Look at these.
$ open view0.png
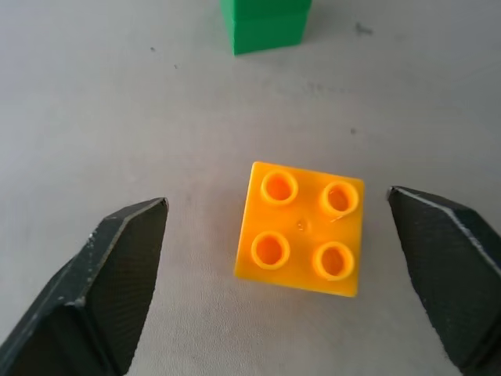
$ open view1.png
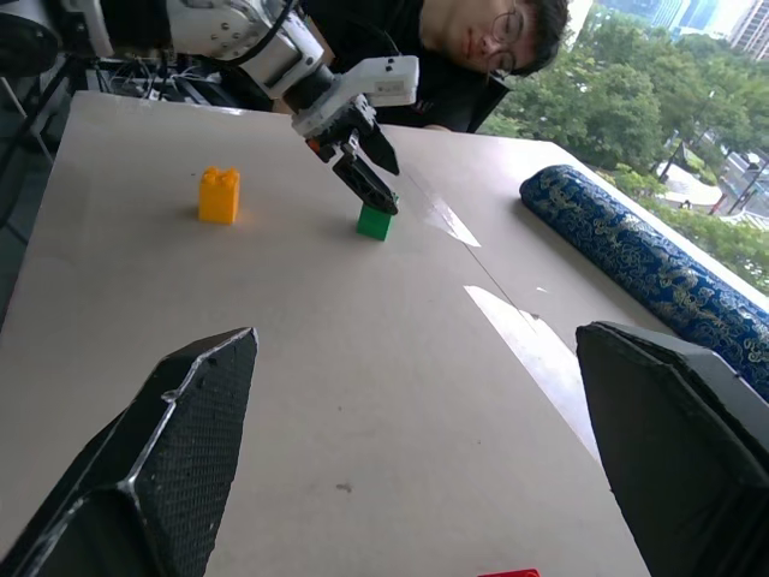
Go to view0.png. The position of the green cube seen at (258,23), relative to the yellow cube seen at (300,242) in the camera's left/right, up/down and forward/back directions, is 1.1 centimetres to the left, 8.7 centimetres up and 3.9 centimetres forward.
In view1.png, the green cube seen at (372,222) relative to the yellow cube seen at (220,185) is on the right.
